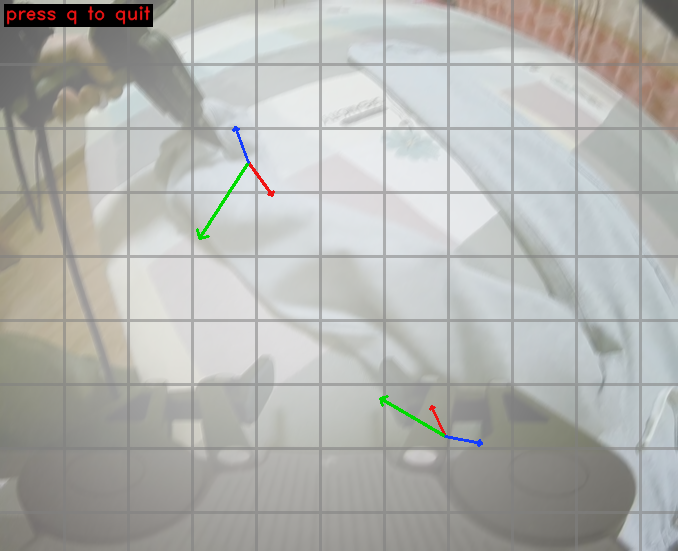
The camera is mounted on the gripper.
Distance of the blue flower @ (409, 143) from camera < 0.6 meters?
yes
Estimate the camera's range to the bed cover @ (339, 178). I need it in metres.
The bed cover @ (339, 178) sits about 0.293 meters away.
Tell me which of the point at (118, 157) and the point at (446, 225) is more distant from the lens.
The point at (118, 157) is deeper.
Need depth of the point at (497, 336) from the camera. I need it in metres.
Looks like 0.165 meters.
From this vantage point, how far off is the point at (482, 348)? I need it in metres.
The camera is 0.166 meters from the point at (482, 348).
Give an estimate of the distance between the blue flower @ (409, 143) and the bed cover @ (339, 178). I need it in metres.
I get 0.101 meters.
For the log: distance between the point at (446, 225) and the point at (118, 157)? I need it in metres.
About 0.452 meters apart.
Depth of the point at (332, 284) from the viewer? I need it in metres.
The point at (332, 284) sits about 0.215 meters away.
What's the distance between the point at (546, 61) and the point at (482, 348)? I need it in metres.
Looks like 0.988 meters.
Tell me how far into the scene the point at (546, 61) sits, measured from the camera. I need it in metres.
The point at (546, 61) sits about 0.587 meters away.
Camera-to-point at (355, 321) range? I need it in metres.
Close to 0.206 meters.
